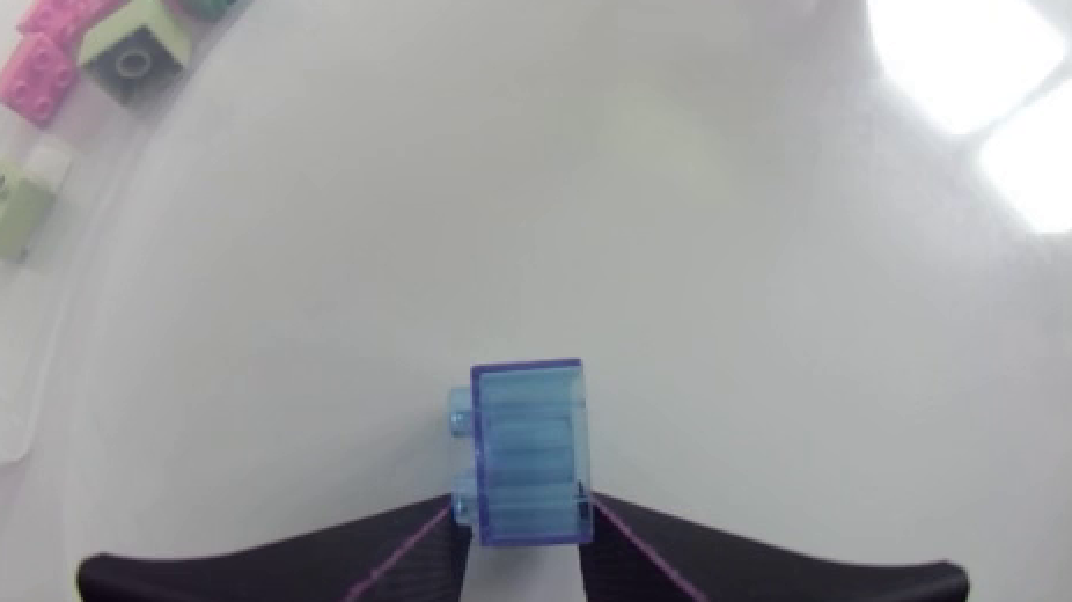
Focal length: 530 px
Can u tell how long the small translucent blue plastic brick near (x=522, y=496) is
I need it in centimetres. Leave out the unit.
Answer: 3.3
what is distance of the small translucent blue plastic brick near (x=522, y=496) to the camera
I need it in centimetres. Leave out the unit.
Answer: 9.3
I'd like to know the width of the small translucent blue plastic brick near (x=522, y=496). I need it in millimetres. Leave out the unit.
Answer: 21
